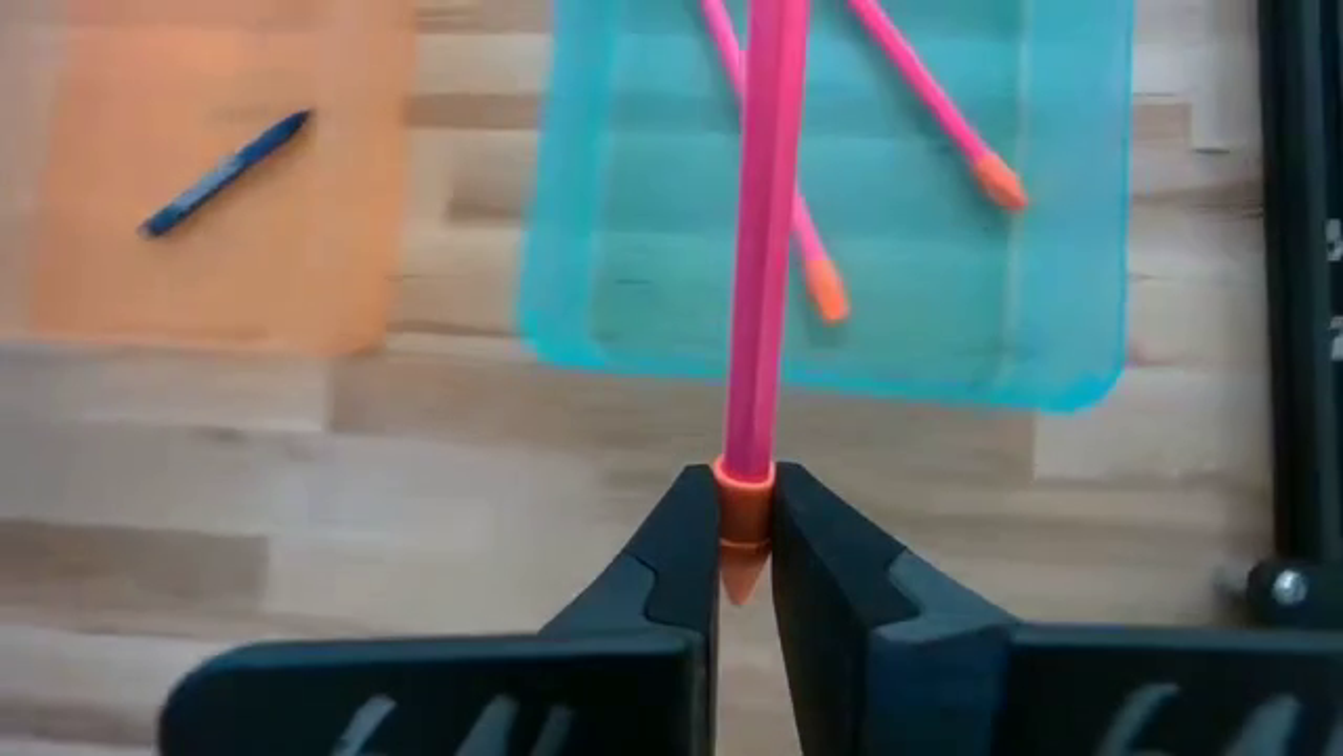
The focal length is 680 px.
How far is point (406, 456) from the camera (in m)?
0.282
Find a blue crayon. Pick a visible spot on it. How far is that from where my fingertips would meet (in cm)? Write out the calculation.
Where the fingertips would meet: at (752, 494), depth ≈ 10.9 cm
Blue crayon: at (254, 154), depth ≈ 29.5 cm
Forward = object depth - fingertip depth = 29.5 - 10.9 = 18.6 cm
Right of the fingertips ≈ -20.0 cm
Down from the fingertips ≈ -11.6 cm
Straight-line distance = sqrt(forward^2 + right^2 + down^2) = sqrt(18.6^2 + (-20.0)^2 + (-11.6)^2) = 29.7 cm
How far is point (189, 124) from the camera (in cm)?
30.5
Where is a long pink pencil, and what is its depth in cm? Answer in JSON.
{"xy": [999, 181], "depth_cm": 26.8}
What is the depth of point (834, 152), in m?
0.284
